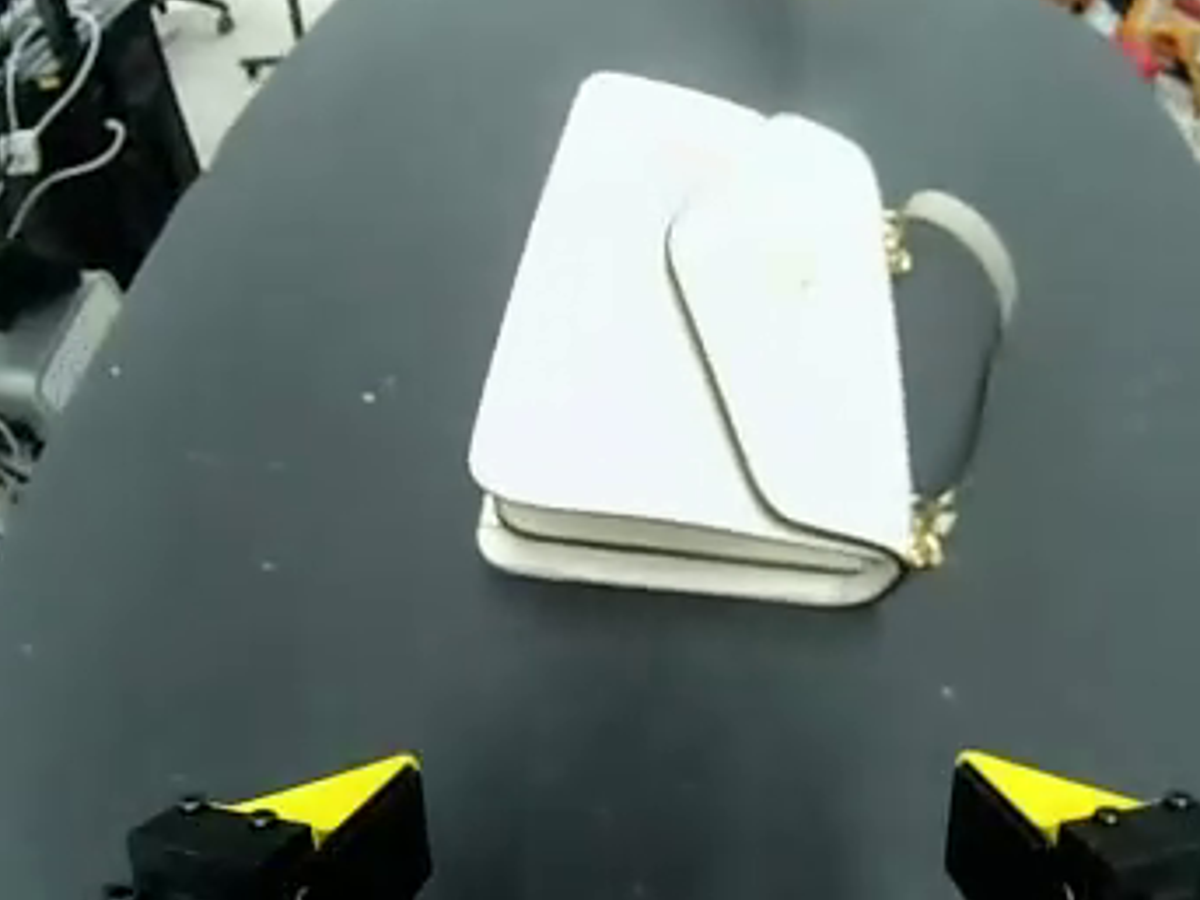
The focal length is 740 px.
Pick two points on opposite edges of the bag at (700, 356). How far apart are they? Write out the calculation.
Physical size: about 12.8 cm
Opposite edges: (508, 308), (905, 408)
Size in the image = sqrt((905 - 508)^2 + (408 - 308)^2) = 409 px
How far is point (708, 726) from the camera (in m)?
0.23
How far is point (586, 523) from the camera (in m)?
0.20
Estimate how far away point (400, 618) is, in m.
0.23
